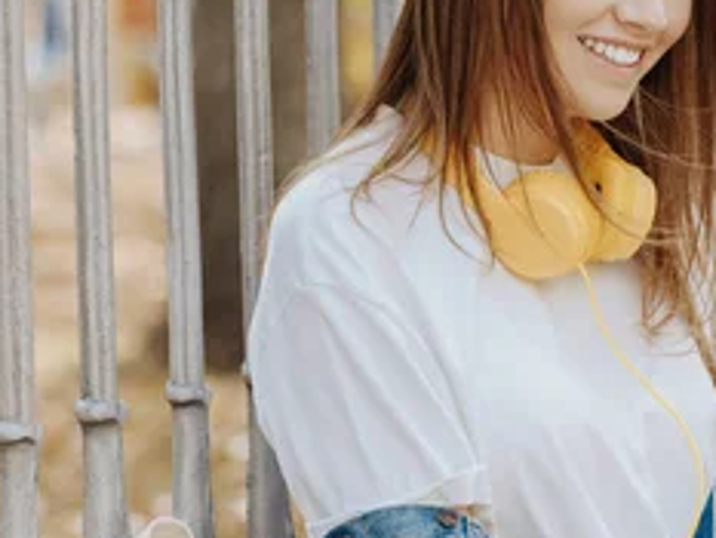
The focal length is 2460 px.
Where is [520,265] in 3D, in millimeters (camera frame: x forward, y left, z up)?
(2552, -169, 3)

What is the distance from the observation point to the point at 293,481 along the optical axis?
242 centimetres

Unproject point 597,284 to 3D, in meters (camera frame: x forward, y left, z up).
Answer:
(2.69, -0.26, -0.02)

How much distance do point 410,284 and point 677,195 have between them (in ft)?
1.54

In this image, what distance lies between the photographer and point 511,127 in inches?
102

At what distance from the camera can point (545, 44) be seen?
2554 millimetres

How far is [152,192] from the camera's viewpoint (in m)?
16.5

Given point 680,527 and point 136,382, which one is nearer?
point 680,527

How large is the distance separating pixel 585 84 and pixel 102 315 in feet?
1.85

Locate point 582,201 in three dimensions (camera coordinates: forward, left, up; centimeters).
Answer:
(259, -24, 7)

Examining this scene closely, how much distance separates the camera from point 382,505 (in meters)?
2.33

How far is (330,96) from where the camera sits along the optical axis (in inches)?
118

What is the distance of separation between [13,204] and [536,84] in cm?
55

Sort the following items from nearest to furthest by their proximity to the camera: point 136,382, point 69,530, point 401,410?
point 401,410
point 69,530
point 136,382

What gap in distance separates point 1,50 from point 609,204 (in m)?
0.66

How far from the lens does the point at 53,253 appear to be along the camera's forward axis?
13199 mm

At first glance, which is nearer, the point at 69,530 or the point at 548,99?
the point at 548,99

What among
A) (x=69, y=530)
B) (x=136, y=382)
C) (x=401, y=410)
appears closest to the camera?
(x=401, y=410)

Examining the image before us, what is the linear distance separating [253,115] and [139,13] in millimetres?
32023

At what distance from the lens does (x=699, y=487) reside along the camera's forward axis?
267 cm

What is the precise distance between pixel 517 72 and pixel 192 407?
546mm

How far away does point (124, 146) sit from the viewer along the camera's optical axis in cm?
2071

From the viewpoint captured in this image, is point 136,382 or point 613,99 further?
point 136,382
